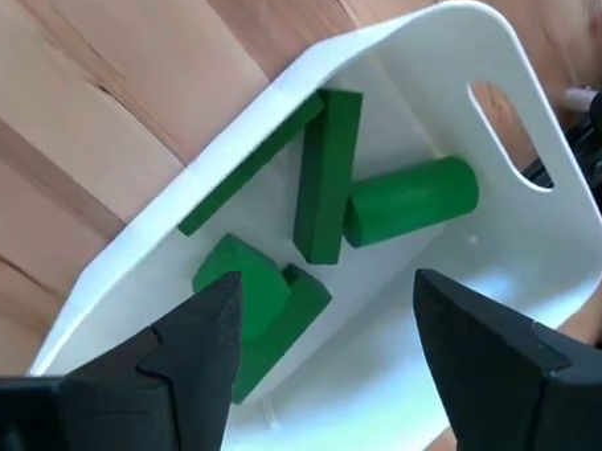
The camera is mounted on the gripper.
Q1. How far left/right must the TCP travel to sit in line with the white tub near (496, 73)? Report lengths in mm.
A1. It's 54 millimeters right.

Q2. how far forward must the claw go to be level with the white tub near (496, 73)
Report lengths in mm.
A2. The white tub near (496, 73) is 47 millimeters ahead.

Q3. Gripper-frame vertical error to the white tub near (496, 73)? Report lengths in mm.
A3. 50 millimeters up in the tool frame.

